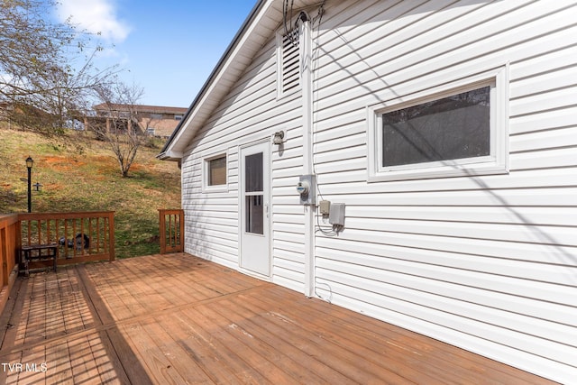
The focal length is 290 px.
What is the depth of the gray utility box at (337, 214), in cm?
314.8
